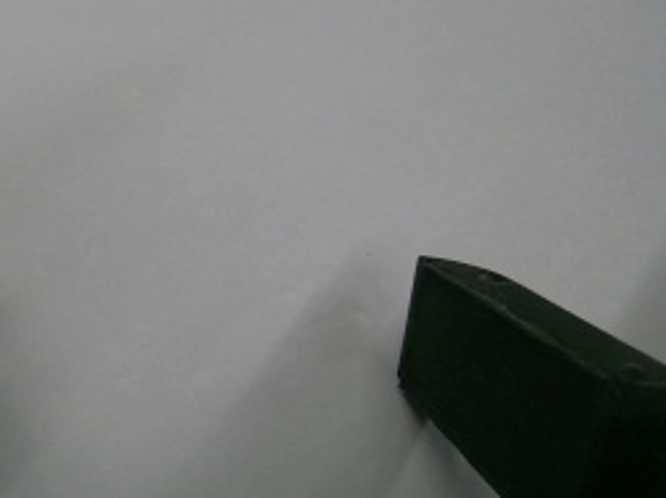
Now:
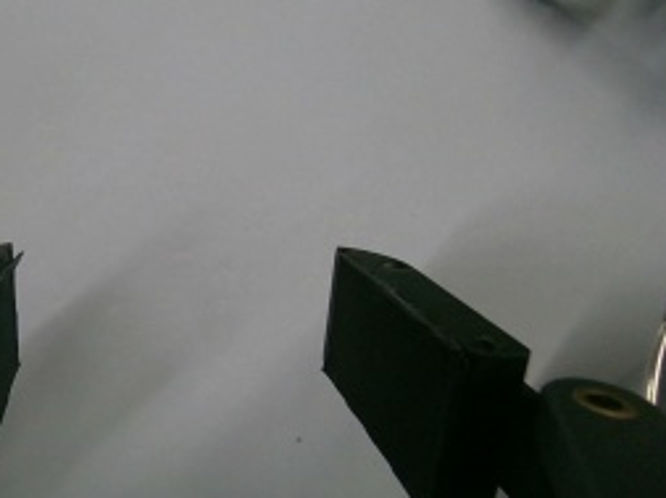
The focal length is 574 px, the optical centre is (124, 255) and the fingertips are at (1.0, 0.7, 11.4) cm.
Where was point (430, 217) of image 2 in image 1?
[628, 217]
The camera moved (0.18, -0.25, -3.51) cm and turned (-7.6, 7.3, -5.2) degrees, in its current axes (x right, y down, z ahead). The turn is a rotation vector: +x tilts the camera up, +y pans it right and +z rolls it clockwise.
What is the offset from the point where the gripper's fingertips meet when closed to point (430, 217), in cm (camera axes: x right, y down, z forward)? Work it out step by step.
In image 1: (628, 217)
Lens distortion: small
Without the rotation = (628, 217) rotated by (7.6, -7.3, 5.2) degrees = (520, 186)
Parallax in x = 520 - 430 = 90 px
Pixels from centre = 520 - 124 = 396 px
Depth = (focal length * move right - pixels from centre * move ahead) / parallax = (574 * 0.18 - 396 * (-3.51)) / 90 = (103.32 - (-1389.96)) / 90 = 1493.28 / 90 = 16.6 cm
Right of the camera = (x - centre x) * depth / focal length = (430 - 124) * 16.6 / 574 = 8.8 cm
Down from the camera = (y - centre y) * depth / focal length = (217 - 255) * 16.6 / 574 = -1.1 cm
From the fingertips = (right, down, depth) - fingertips = (8.8, -1.1, 16.6) - (1.0, 0.7, 11.4) = (7.8, -1.8, 5.2) cm
Is that point where the fingertips would close? no
